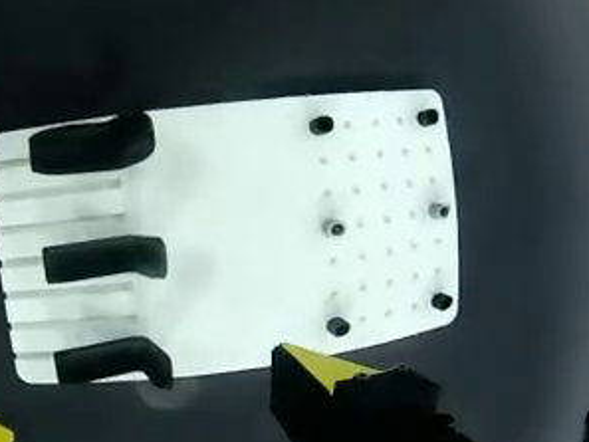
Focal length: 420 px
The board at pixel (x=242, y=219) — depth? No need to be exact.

~24 centimetres

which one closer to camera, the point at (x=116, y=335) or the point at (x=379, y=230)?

the point at (x=116, y=335)

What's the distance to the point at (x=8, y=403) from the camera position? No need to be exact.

~21 centimetres

